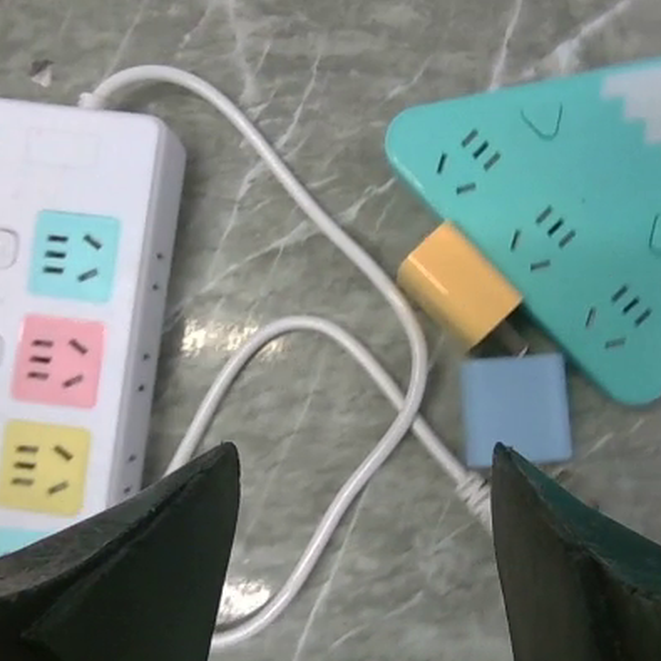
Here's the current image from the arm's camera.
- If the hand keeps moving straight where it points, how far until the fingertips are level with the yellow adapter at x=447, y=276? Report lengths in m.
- 0.106 meters
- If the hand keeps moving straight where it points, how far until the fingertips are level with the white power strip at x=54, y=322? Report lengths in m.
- 0.100 meters
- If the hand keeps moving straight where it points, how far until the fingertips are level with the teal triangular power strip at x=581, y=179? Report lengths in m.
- 0.139 meters
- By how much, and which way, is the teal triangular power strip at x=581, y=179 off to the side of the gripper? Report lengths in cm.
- 8.0 centimeters right
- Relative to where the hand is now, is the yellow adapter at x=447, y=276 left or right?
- right
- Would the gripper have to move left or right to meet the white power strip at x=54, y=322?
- left
